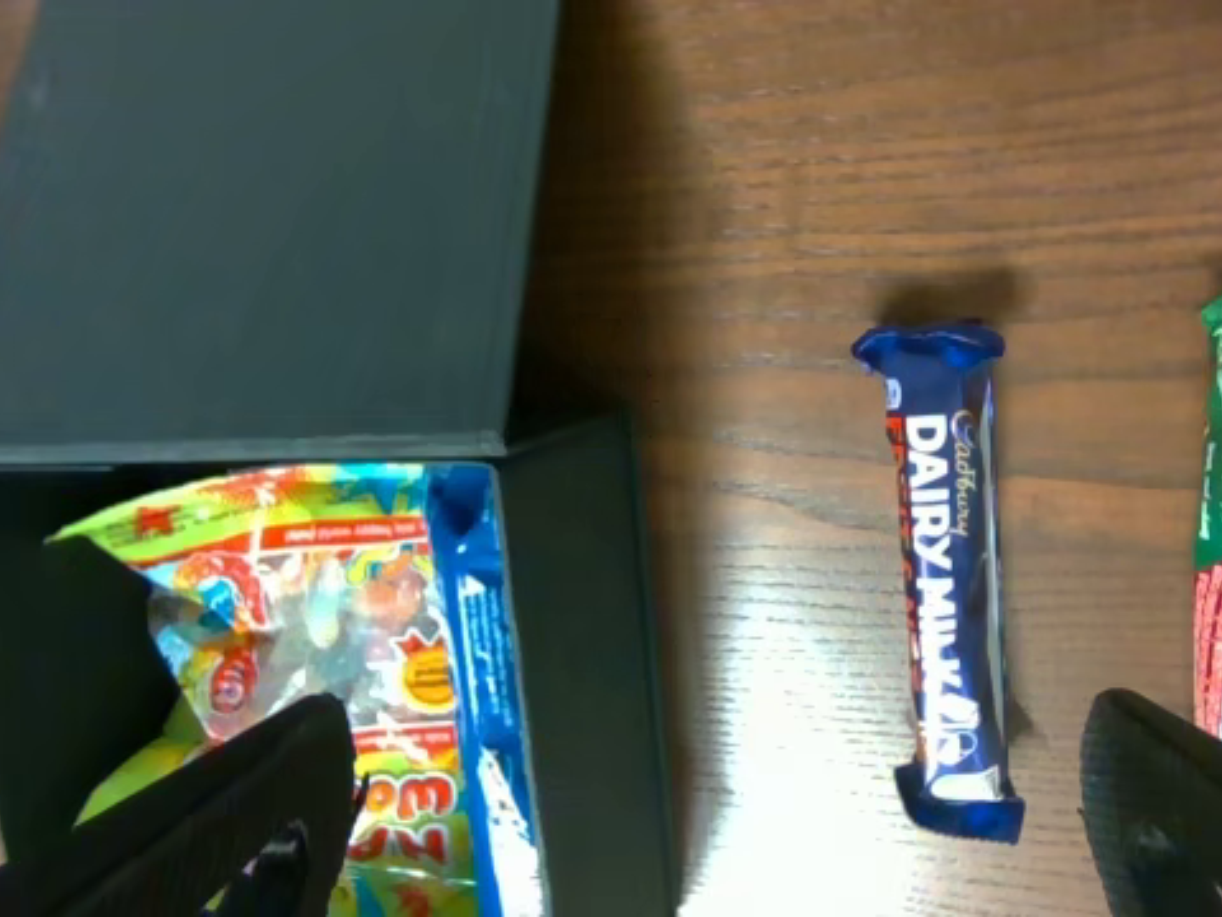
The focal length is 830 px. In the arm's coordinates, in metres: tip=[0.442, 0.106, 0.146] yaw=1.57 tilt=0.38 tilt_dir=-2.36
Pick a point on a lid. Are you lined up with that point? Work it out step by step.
Lid: at (240, 278)
Where the gripper would land: (849, 490)
Offset right in the image ~ -0.155 m
Offset up in the image ~ 0.060 m
Image right, in the arm's axes = (cos(yaw), sin(yaw)) = (cos(1.57), sin(1.57)) = (0.001, 1.000)
Image up, in the arm's axes = (-sin(yaw), cos(yaw)) = (-1.000, 0.001)
Move = offset right * image right + offset up * image up = -0.155 * (0.001, 1.000) + 0.060 * (-1.000, 0.001) = (-0.060, -0.155) m
Target = tip + move = (0.442, 0.106) + (-0.060, -0.155) = (0.382, -0.049) m
Length of the move = sqrt((-0.060)**2 + (-0.155)**2) = 0.166 m
Lined up (within 0.02 m)? 0.166 >= 0.02, so no
